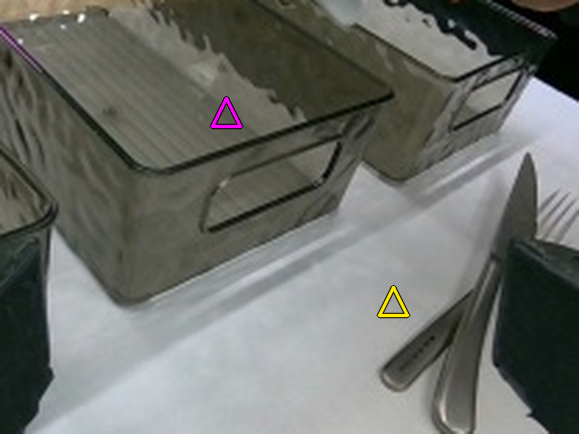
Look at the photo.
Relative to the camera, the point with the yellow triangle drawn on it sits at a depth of 12 inches.
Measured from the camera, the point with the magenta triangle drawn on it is 15 inches away.
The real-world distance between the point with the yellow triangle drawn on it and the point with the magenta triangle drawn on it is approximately 7 inches.
